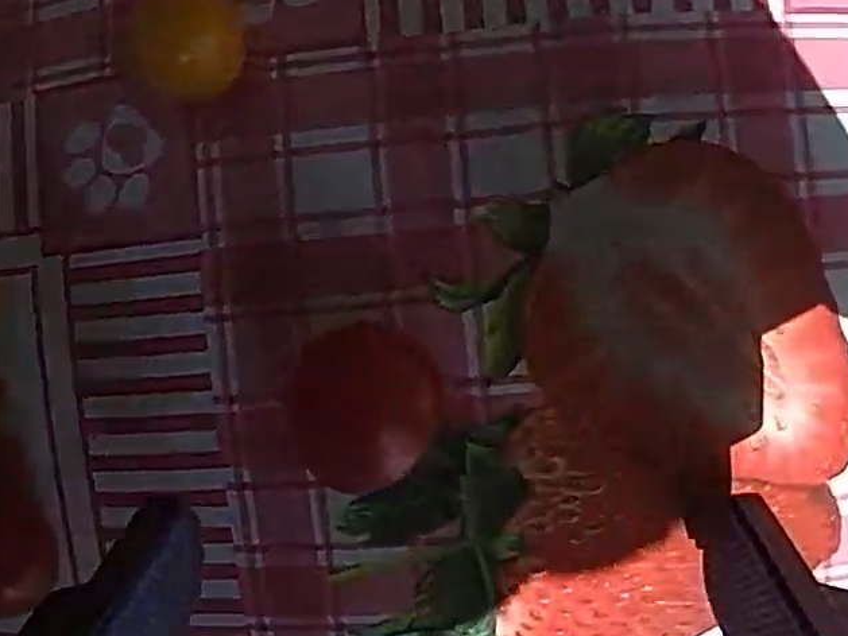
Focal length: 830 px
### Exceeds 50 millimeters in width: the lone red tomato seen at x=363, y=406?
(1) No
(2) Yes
(1)

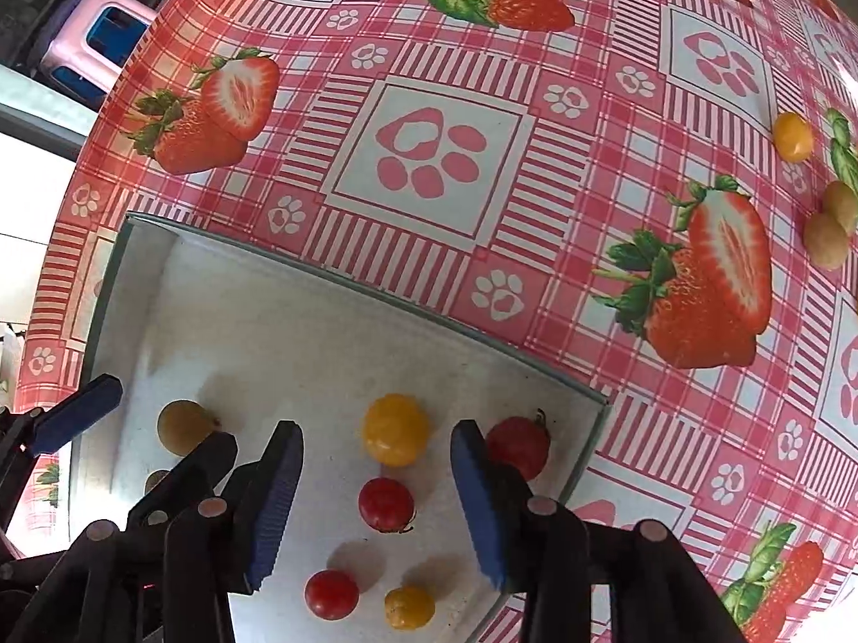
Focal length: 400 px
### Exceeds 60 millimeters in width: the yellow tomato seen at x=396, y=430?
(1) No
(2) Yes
(1)

